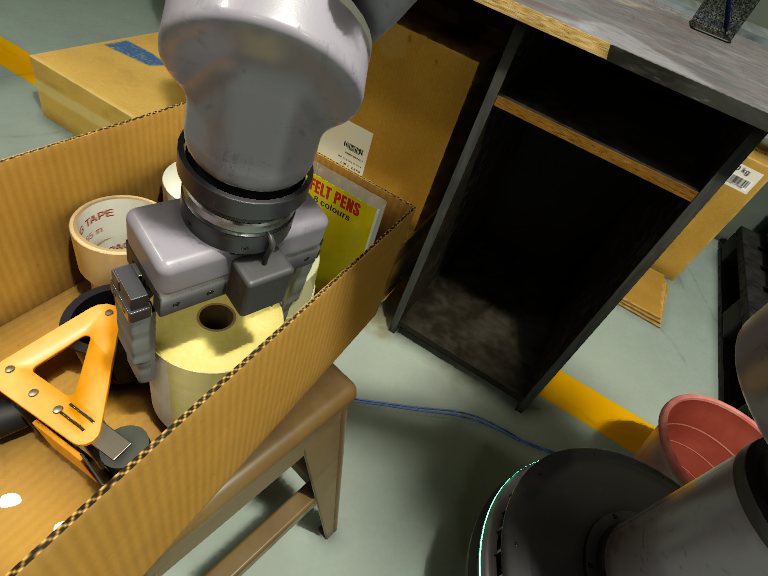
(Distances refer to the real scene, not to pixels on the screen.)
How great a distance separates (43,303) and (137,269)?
0.946 feet

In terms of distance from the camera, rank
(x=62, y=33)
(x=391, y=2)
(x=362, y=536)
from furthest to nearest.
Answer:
(x=62, y=33)
(x=362, y=536)
(x=391, y=2)

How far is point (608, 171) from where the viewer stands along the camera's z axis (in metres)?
1.250

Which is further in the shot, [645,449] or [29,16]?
[29,16]

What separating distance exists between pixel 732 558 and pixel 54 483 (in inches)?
24.04

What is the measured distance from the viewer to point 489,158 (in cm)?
104.6

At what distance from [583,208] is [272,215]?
1254mm

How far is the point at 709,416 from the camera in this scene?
0.987m

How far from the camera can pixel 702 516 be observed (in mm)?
501

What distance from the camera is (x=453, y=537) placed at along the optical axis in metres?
0.889

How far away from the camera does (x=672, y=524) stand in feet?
1.763

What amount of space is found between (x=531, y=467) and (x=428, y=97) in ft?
2.402

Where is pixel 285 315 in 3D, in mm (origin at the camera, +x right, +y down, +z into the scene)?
(-86, 24, 423)

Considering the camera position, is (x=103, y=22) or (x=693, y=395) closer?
(x=693, y=395)

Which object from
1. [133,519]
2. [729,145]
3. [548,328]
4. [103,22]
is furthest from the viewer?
[103,22]

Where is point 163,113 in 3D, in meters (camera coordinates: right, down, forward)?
(-0.226, -0.179, 0.496)

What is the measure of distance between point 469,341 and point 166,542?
0.898 meters

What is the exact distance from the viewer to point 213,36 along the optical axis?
6.61 inches

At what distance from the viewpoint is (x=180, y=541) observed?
1.288 ft

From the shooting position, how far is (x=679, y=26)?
2.943 ft

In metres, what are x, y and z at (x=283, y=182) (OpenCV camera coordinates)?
(-0.049, -0.052, 0.236)

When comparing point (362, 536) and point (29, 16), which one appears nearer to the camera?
point (362, 536)

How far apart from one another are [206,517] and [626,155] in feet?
2.405
